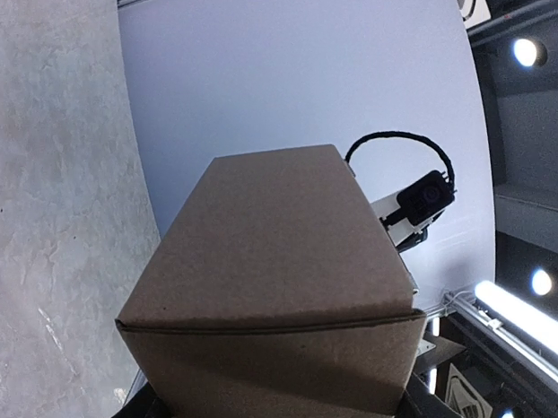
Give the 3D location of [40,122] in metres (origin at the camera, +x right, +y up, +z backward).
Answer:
(-0.274, 0.100, -0.284)

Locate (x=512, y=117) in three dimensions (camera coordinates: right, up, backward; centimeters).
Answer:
(229.2, 89.5, -243.2)

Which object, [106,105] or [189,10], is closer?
[106,105]

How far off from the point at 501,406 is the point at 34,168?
3.689 metres

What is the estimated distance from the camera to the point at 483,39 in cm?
212.2

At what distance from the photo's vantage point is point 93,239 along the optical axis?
1.228ft

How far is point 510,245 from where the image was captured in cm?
252.8

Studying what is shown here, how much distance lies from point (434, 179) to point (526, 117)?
3070 millimetres

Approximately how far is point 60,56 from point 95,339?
0.376m

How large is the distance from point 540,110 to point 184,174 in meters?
2.995

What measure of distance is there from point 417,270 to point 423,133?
377 mm

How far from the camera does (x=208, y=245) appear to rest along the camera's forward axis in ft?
0.256

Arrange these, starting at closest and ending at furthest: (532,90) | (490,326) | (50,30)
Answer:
(50,30), (490,326), (532,90)

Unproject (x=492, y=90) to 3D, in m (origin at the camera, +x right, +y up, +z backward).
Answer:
(2.167, 1.210, -2.562)

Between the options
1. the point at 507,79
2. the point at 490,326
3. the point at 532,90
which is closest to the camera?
the point at 490,326

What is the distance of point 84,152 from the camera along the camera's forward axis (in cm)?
38.7

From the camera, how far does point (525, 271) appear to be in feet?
7.686

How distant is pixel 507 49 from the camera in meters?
2.251

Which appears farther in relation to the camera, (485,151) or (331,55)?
(485,151)

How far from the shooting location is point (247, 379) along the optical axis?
0.060 metres

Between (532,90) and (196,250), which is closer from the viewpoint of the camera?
(196,250)

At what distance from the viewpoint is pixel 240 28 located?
0.670m

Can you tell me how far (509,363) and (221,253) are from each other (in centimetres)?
358.7
